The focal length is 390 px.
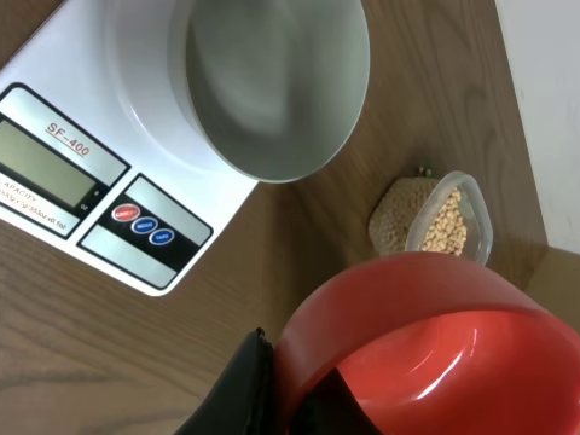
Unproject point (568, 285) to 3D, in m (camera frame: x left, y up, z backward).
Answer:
(-0.578, -0.142, -0.813)

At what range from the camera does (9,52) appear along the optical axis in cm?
19.1

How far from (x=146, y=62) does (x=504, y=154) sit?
0.549 metres

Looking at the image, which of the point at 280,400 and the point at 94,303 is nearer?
the point at 280,400

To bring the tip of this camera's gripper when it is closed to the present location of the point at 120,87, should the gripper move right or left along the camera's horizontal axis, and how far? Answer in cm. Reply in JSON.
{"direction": "left", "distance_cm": 8.6}

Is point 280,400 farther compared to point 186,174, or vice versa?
point 186,174

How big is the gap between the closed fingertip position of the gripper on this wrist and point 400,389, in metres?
0.035

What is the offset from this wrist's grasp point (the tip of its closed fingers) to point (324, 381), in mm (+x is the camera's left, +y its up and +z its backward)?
(-8, 5, 26)

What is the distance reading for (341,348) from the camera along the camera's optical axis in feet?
0.223

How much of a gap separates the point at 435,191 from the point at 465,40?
0.651 ft

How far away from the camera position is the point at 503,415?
9.7 cm

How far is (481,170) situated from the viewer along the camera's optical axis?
55.3 cm

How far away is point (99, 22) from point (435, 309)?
203mm

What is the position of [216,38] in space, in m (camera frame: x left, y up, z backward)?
(0.040, 0.099, -0.216)

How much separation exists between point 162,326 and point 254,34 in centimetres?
21.3

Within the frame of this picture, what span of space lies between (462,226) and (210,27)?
0.354 metres

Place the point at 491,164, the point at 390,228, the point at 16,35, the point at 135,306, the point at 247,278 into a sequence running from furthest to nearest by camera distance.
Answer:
the point at 491,164, the point at 390,228, the point at 247,278, the point at 135,306, the point at 16,35

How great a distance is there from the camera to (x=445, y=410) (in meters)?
0.103

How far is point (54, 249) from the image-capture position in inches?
9.03

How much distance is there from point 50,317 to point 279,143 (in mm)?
178

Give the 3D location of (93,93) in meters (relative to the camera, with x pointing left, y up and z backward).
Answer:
(0.101, 0.063, -0.199)

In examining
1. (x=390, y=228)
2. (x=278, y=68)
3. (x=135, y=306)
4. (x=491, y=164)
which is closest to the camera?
(x=278, y=68)

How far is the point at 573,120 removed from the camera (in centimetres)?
53.6

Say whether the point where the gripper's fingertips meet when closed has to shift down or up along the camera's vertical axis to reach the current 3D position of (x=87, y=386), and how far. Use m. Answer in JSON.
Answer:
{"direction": "down", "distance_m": 0.083}

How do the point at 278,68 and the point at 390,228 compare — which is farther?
the point at 390,228

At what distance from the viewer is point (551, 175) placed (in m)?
0.660

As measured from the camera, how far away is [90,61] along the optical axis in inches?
7.59
